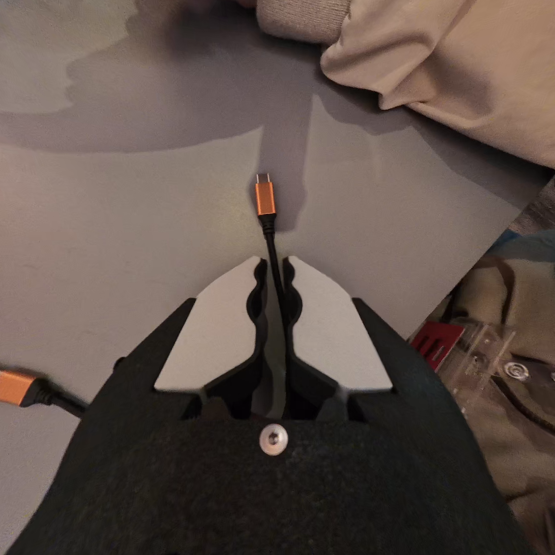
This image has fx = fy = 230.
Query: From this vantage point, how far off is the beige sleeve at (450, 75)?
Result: 14.1 cm
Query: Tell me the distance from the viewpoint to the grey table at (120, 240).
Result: 14.5 cm
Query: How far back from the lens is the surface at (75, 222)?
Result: 14.5 cm
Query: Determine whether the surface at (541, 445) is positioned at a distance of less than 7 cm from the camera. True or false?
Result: false
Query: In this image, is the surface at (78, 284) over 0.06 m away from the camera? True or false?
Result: true
